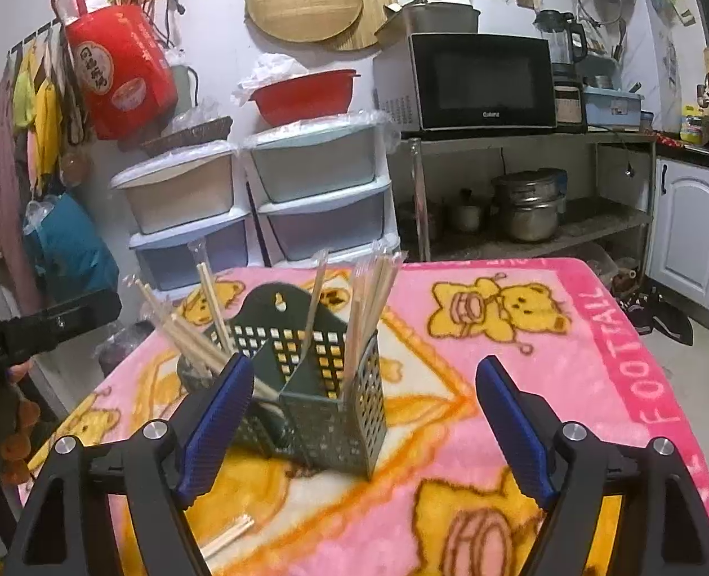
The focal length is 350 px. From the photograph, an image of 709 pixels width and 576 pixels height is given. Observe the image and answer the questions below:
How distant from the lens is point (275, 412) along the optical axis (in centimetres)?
29.1

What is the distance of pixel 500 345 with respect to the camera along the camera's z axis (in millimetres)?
410

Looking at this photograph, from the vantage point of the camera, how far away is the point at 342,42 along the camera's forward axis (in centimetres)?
92.4

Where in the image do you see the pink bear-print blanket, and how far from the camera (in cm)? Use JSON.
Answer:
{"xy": [564, 351], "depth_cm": 36.9}

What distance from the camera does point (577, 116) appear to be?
84.1 centimetres

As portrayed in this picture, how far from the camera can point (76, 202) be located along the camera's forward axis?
842 millimetres

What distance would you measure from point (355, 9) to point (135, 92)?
0.73 m

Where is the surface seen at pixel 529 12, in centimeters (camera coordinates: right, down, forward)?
(74.8, -117.8, 98.6)

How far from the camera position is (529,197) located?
3.042 feet

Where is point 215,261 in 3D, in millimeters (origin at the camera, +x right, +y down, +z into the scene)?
(-360, -66, 846)

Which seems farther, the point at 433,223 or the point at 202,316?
the point at 433,223

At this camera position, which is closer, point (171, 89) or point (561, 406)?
point (561, 406)

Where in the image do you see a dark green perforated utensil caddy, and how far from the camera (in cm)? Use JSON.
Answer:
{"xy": [311, 380], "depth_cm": 30.3}

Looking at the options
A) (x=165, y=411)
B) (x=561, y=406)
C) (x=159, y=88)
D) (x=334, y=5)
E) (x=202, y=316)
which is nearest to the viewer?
(x=561, y=406)

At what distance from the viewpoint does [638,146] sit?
3.439ft

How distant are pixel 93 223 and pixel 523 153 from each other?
1681mm

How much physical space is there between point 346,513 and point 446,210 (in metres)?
1.07

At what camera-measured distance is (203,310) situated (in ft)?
2.09

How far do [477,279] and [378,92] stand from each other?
76.0 centimetres
